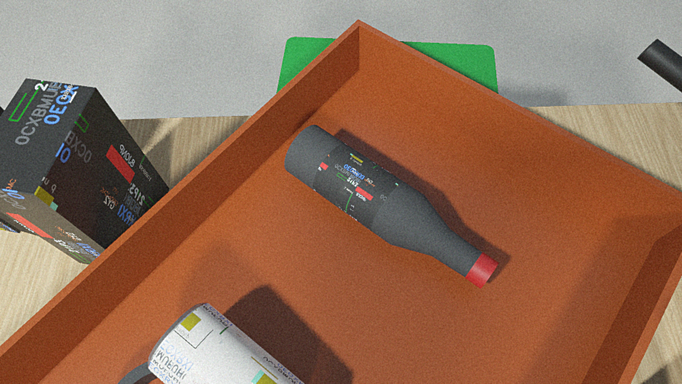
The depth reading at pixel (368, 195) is 44.2 centimeters.
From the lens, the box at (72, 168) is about 35.7 centimeters away.
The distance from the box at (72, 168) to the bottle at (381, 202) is 26.1 centimeters.
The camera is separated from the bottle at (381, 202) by 43.7 centimeters.
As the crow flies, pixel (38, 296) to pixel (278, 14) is 144.7 centimeters.
